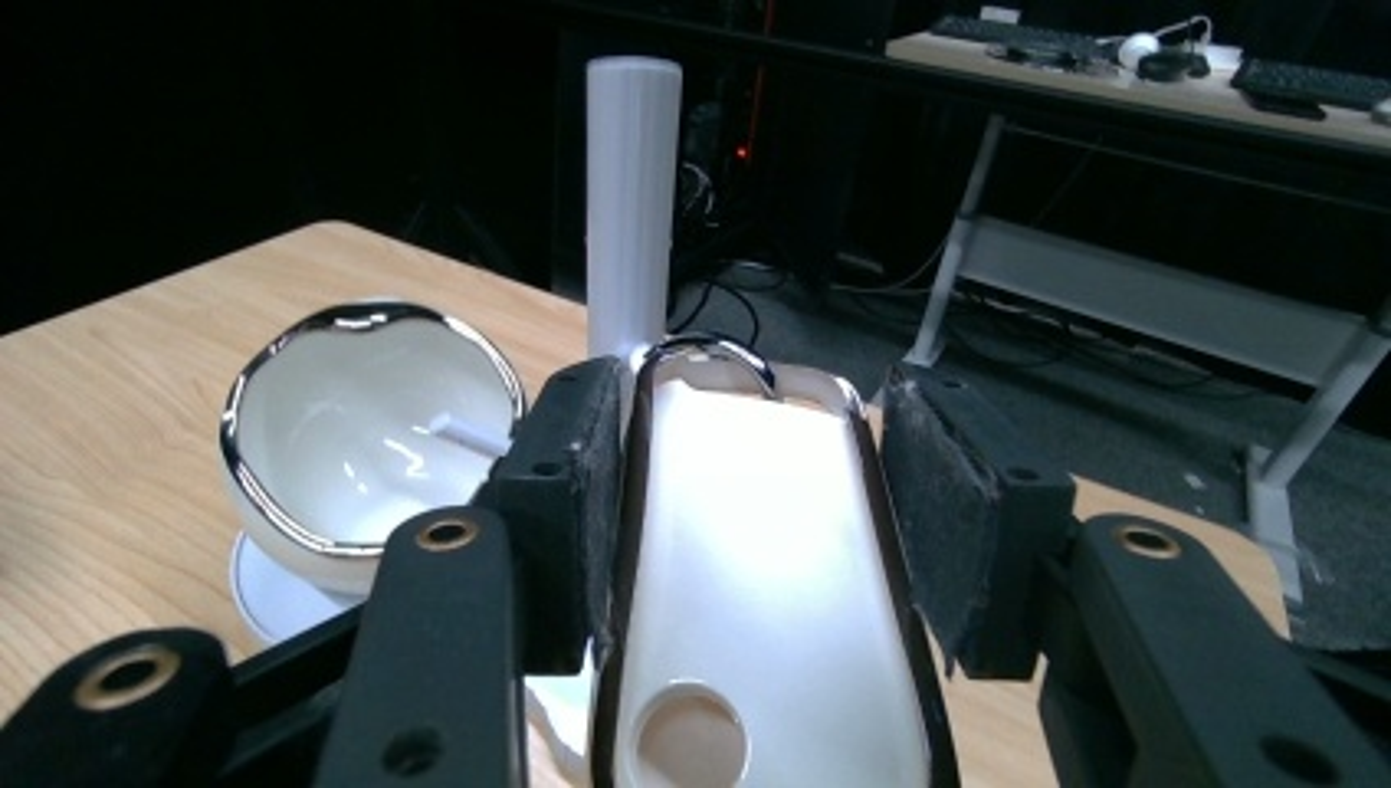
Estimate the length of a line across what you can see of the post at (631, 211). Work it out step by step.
Actual size ~ 2.0 cm
Opposite edges: (585, 211), (670, 211)
Apparent size = 670 - 585 = 85 px
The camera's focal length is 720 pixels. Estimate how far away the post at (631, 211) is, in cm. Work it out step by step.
Distance from the camera = focal length * actual size / apparent size = 720 * 2.0 / 85 = 16.9 cm
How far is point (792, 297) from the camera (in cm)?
200.1
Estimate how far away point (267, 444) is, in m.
0.319
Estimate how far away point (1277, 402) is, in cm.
174.7
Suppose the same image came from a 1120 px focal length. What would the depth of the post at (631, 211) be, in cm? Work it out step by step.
Distance from the camera = focal length * actual size / apparent size = 1120 * 2.0 / 85 = 26.4 cm
